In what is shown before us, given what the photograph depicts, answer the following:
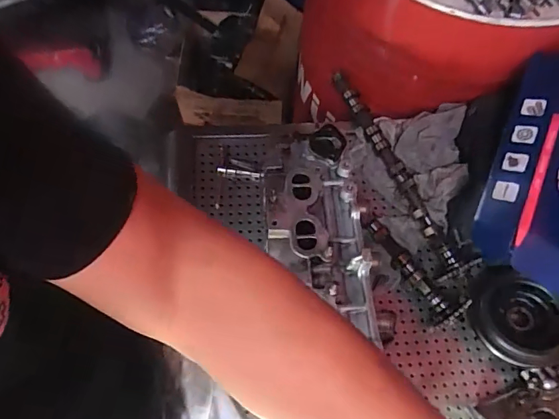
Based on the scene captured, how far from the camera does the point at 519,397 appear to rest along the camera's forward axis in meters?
0.659

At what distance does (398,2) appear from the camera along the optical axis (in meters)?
0.660

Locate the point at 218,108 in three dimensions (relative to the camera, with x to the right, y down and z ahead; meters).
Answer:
(-0.186, -0.308, 1.359)

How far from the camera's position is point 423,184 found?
0.769 meters

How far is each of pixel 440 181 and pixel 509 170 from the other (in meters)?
0.117

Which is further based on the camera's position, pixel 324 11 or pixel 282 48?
pixel 282 48

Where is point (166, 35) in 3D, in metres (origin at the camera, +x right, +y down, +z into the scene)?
(-0.410, -0.632, 1.623)

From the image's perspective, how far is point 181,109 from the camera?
54.39 inches

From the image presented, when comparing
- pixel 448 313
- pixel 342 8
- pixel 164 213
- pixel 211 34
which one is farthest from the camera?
pixel 211 34

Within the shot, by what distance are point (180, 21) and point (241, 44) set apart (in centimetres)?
28.8

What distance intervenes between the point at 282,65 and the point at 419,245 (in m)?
0.816

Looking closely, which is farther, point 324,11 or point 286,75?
point 286,75

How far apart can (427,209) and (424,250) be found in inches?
3.02

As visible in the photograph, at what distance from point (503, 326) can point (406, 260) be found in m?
0.178

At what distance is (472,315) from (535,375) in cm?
11.7

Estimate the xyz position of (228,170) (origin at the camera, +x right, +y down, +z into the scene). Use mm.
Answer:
(-90, -69, 791)

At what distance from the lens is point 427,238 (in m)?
0.753

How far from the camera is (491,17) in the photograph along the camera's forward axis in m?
0.633

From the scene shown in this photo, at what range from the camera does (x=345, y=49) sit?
2.739 feet

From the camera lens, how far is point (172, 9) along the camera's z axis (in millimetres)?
1568

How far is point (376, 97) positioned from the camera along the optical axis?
912mm

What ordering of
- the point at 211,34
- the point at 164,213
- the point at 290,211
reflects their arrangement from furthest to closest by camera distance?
the point at 211,34 > the point at 290,211 > the point at 164,213

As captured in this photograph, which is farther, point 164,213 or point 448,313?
point 448,313
